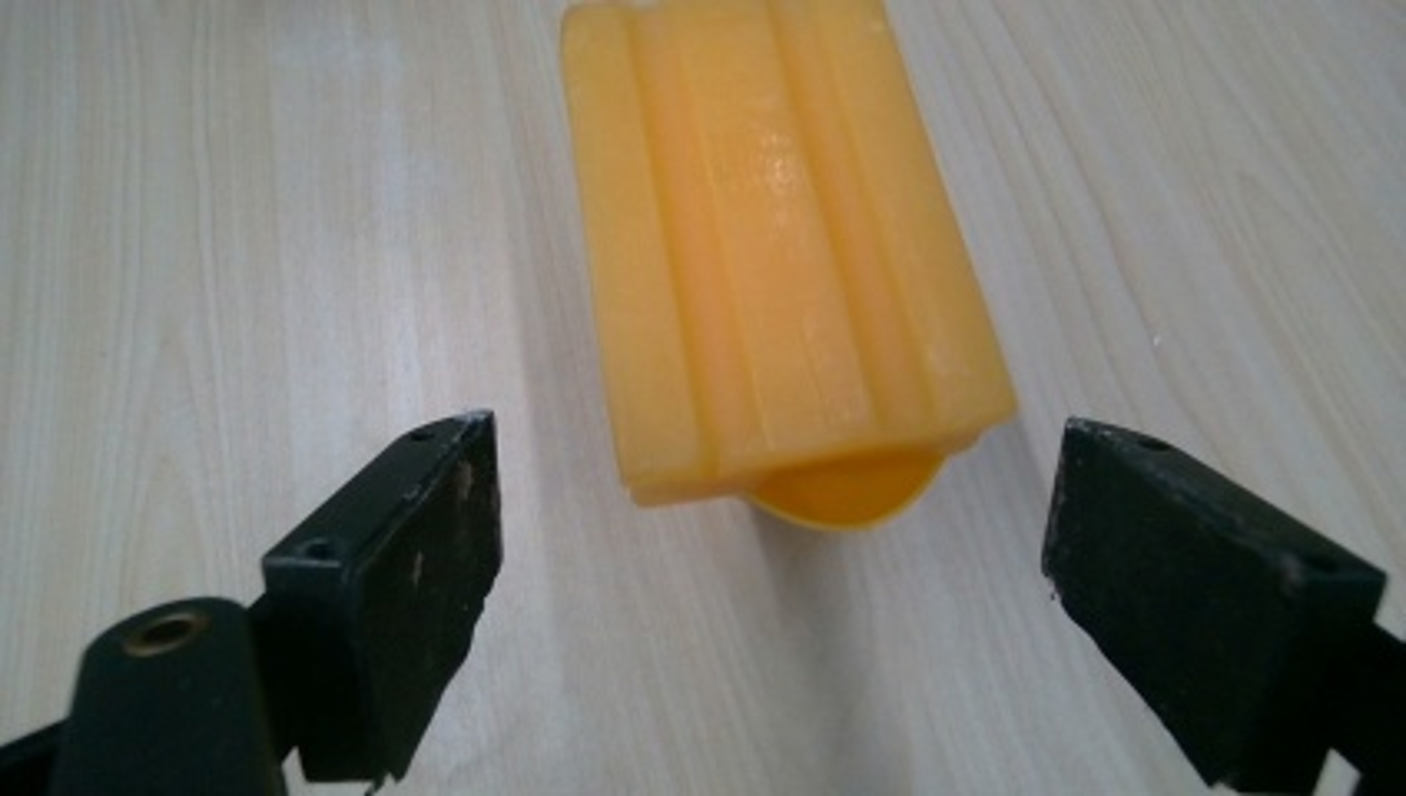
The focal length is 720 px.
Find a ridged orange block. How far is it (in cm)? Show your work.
Pixel: (807, 376)
Edges: (594, 282), (959, 235)
Size in pixels = √((959 − 594)² + (282 − 235)²) = 368 px
True size ≈ 6.9 cm
Depth = focal length × true size / size in pixels = 720 × 6.9 / 368 = 13.5 cm
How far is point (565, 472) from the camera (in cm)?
21.2
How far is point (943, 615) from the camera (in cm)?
19.7
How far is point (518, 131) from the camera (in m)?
0.252
